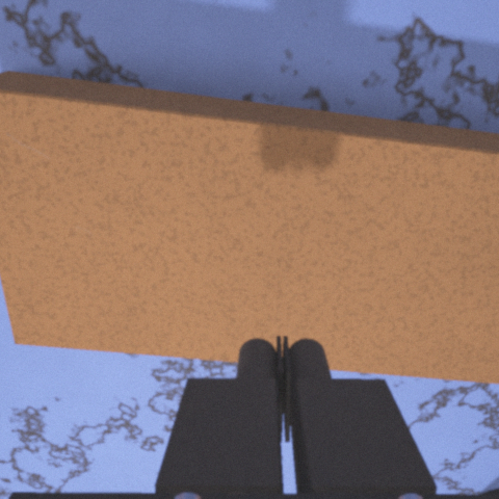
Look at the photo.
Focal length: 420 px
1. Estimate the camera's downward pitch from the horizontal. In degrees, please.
~60°
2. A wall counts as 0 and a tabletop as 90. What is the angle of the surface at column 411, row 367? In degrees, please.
~90°
